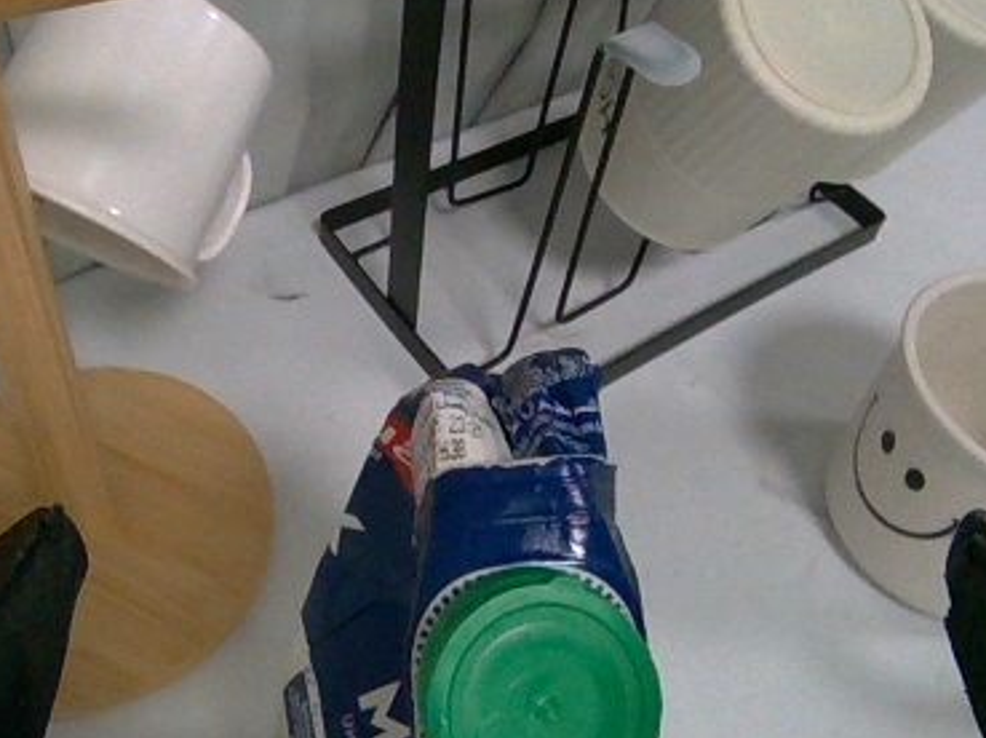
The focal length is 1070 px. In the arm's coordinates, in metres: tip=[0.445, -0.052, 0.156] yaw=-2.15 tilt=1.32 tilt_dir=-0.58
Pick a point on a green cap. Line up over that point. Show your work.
Green cap: at (535, 707)
Where the gripper would land: (453, 696)
Offset right in the image ≈ 0.010 m
Offset up in the image ≈ -0.001 m
Image right, in the arm's axes = (cos(yaw), sin(yaw)) = (cos(-2.15), sin(-2.15)) = (-0.547, -0.837)
Image up, in the arm's axes = (-sin(yaw), cos(yaw)) = (0.837, -0.547)
Move = offset right × image right + offset up × image up = 0.010 × (-0.547, -0.837) + (-0.001) × (0.837, -0.547) = (-0.006, -0.008) m
New position = tip + move = (0.445, -0.052) + (-0.006, -0.008) = (0.439, -0.060) m
Distance to move = √((-0.006)² + (-0.008)²) = 0.010 m
Already lined up (within 0.02 m)? 0.010 < 0.02, so yes
